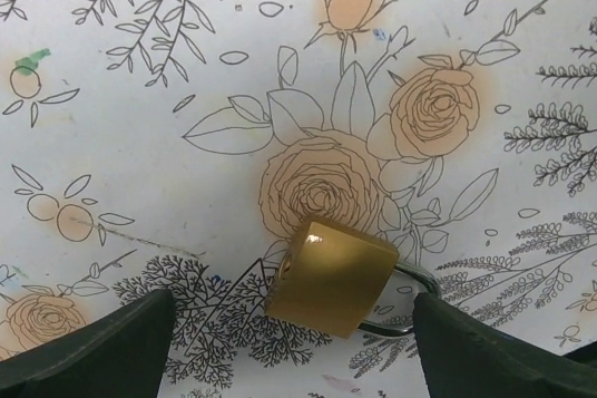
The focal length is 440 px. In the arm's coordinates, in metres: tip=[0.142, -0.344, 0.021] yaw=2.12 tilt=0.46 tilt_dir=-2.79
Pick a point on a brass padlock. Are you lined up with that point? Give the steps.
Brass padlock: pixel (335, 269)
Spot straight below the gripper: (292, 301)
Gap right in the picture: about 0.012 m
Gap up in the picture: about 0.016 m
Picture right, in the arm's axes = (cos(yaw), sin(yaw)) = (cos(2.12), sin(2.12)) = (-0.522, 0.853)
Picture up, in the arm's axes = (-sin(yaw), cos(yaw)) = (-0.853, -0.522)
Move = gap right * picture right + gap up * picture up = 0.012 * (-0.522, 0.853) + 0.016 * (-0.853, -0.522) = (-0.020, 0.002) m
Target = tip + move = (0.142, -0.344) + (-0.020, 0.002) = (0.122, -0.342) m
Distance to move = sqrt((-0.020)^2 + 0.002^2) = 0.02010 m
Lined up (within 0.02 m)? 0.02010 >= 0.02, so no
